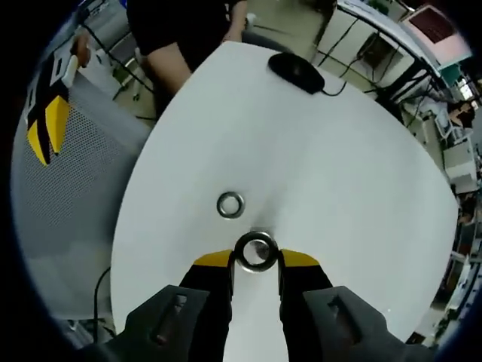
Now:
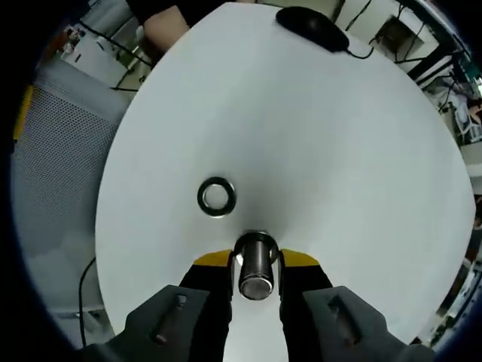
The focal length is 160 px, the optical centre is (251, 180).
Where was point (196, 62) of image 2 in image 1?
[208, 103]
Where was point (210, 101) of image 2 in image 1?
[222, 138]
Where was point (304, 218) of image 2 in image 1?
[290, 217]
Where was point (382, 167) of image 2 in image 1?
[346, 180]
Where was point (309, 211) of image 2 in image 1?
[293, 213]
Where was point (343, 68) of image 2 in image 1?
[318, 107]
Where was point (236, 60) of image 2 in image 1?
[239, 105]
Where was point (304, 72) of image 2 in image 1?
[288, 115]
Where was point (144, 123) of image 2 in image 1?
[169, 150]
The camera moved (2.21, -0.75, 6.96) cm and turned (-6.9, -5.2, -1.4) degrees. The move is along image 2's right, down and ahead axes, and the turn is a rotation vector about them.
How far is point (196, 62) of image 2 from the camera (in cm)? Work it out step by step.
Match in image 1: (208, 103)
Lens distortion: too large to triangulate
Depth by eye ≈ 14.9 cm
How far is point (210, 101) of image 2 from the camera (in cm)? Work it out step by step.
Match in image 1: (222, 138)
Lens distortion: too large to triangulate
Depth by eye ≈ 14.5 cm
